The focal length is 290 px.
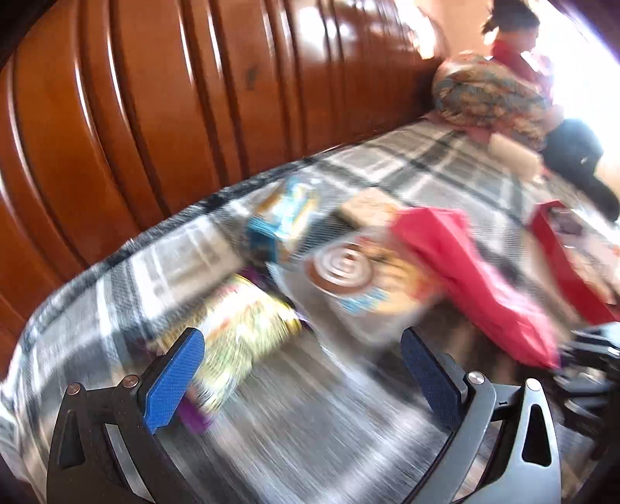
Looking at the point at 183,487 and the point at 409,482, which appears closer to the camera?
the point at 183,487

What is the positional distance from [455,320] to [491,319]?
37mm

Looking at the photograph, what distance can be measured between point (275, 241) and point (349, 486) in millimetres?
208

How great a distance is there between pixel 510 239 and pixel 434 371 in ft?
1.047

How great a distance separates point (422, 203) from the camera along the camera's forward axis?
32.6 cm

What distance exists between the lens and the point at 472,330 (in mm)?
208

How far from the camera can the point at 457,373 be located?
0.231 feet

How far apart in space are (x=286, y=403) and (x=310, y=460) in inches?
1.82

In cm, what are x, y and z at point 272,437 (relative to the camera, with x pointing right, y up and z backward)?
(-1.9, -11.6, -16.3)

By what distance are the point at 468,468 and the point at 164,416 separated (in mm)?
85

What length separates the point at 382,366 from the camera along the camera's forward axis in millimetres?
197

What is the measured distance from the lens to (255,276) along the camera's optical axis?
253mm

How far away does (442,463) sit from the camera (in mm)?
43

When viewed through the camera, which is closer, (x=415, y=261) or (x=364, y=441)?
(x=364, y=441)

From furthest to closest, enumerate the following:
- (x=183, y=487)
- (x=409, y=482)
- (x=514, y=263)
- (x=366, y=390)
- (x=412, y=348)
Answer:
(x=514, y=263)
(x=366, y=390)
(x=409, y=482)
(x=412, y=348)
(x=183, y=487)

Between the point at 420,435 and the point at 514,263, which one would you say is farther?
the point at 514,263

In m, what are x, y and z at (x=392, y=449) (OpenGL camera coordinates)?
(0.064, -0.126, -0.153)

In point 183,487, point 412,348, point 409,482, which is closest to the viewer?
point 183,487

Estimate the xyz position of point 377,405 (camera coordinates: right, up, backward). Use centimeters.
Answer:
(5.6, -10.0, -17.7)

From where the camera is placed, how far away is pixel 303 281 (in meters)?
0.253

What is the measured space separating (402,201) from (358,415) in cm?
25.9

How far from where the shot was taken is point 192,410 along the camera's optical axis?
15.0 cm

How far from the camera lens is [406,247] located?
254 mm
